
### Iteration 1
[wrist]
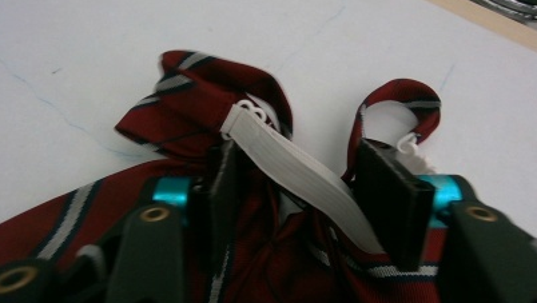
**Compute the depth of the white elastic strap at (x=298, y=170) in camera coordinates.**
8.4 centimetres

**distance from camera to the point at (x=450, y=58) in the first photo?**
16.6 centimetres


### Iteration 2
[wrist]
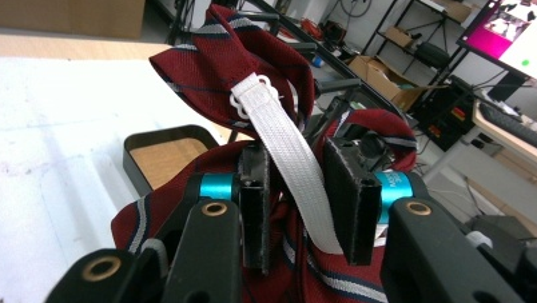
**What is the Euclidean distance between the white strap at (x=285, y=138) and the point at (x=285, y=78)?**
3.1 centimetres

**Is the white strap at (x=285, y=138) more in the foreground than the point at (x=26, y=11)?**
Yes

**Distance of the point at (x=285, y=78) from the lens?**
11.4 centimetres

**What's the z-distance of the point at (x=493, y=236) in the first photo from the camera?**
5.7 centimetres

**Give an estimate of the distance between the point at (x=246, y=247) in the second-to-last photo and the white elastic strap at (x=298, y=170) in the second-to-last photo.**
2.8 centimetres

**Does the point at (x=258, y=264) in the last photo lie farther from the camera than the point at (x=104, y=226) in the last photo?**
No

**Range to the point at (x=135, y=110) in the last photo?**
37.6 centimetres

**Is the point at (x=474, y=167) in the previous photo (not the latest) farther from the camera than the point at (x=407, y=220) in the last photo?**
Yes

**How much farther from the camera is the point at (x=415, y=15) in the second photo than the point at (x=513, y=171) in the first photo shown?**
269.8 centimetres

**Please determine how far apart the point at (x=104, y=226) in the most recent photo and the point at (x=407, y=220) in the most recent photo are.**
26.1 centimetres

